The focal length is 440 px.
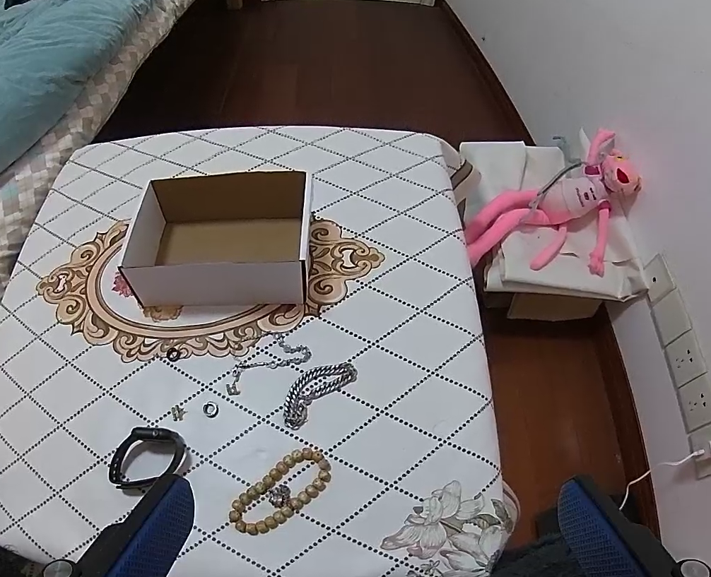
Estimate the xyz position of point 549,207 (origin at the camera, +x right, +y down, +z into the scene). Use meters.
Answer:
(0.410, -0.185, 0.861)

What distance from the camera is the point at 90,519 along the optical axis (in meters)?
0.296

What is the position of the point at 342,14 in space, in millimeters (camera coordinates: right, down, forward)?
(-80, -1379, 1868)

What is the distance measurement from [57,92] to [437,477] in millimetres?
769

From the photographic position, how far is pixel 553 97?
1.072 metres

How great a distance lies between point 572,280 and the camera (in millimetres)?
784

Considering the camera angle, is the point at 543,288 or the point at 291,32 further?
the point at 291,32

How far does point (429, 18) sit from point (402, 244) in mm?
2030

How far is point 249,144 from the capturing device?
56.4 centimetres

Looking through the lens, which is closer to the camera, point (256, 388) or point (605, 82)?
point (256, 388)

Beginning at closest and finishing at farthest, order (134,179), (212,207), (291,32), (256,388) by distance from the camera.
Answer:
(256,388)
(212,207)
(134,179)
(291,32)

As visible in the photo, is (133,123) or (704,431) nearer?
(704,431)

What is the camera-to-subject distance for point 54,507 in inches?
11.64

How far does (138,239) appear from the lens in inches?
15.80

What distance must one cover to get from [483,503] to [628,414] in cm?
65.6

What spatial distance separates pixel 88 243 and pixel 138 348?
0.175m

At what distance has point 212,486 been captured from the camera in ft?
1.072

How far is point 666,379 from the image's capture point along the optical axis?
0.678m

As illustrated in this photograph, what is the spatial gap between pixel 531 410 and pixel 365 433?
606 millimetres

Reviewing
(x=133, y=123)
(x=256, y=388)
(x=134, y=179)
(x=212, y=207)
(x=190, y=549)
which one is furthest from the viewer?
(x=133, y=123)

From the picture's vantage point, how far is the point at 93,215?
484 mm

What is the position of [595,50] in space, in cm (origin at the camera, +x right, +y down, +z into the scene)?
(56.6, -61.1, 83.8)

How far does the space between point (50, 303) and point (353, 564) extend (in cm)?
42.3
